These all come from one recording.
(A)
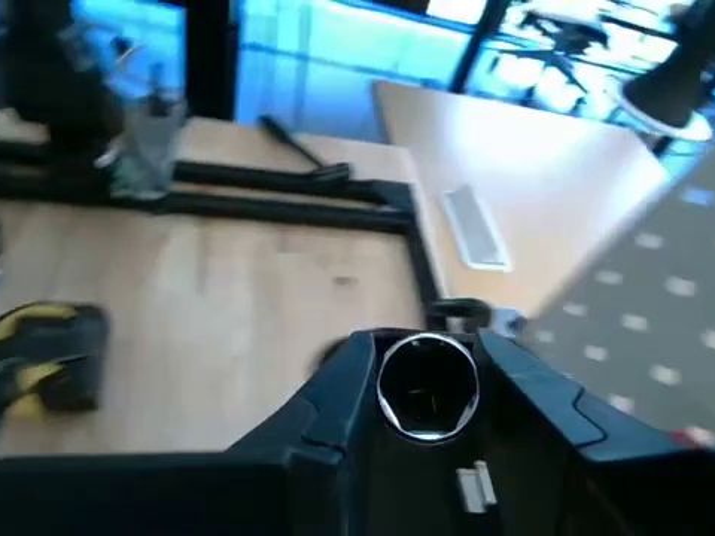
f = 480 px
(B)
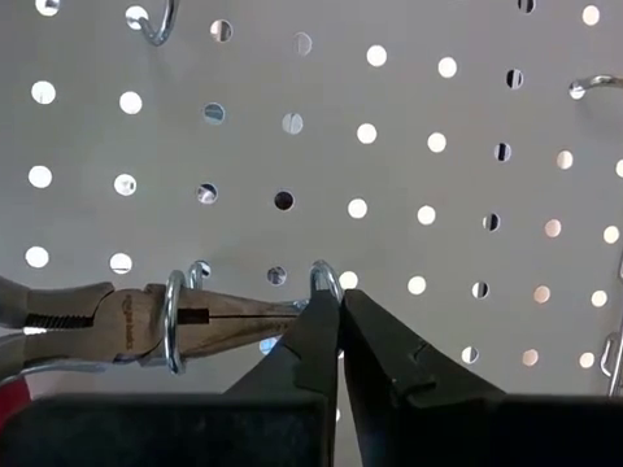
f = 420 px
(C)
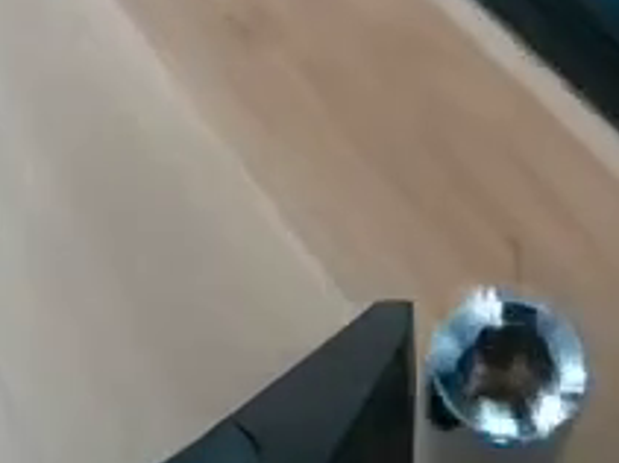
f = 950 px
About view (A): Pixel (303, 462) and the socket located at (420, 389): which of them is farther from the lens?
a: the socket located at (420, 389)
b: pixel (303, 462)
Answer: a
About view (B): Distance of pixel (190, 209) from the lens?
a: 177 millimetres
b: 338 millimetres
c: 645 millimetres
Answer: a
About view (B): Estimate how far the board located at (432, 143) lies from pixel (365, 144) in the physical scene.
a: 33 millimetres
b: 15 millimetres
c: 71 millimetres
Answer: a
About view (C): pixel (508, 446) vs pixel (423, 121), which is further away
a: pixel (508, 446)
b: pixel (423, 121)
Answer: b
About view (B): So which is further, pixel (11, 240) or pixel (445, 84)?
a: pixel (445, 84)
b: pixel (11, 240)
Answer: a
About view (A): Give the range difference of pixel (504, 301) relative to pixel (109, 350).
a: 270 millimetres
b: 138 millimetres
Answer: a
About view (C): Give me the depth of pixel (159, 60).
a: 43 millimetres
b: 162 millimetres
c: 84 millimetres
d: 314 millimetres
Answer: b
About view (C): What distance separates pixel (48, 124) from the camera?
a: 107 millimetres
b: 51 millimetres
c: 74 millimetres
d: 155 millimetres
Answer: d
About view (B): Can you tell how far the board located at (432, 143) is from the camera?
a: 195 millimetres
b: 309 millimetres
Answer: a
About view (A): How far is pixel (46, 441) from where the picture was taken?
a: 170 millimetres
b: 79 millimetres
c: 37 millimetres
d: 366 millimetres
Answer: d
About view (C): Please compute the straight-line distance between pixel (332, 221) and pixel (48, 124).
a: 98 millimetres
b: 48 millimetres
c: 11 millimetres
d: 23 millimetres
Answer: b
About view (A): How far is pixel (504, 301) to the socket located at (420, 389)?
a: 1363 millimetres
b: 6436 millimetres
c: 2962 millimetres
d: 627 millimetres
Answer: d
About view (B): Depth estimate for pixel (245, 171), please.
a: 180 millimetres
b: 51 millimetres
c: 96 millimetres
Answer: a
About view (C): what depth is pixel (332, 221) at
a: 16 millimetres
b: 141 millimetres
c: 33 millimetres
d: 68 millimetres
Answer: b
